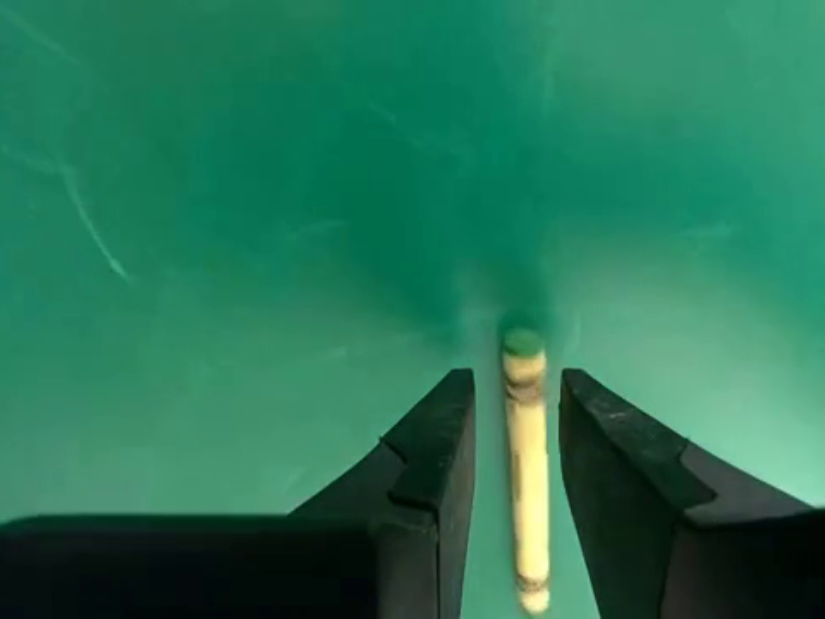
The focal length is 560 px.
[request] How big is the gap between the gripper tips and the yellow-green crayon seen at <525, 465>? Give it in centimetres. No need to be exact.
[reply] 2 centimeters.
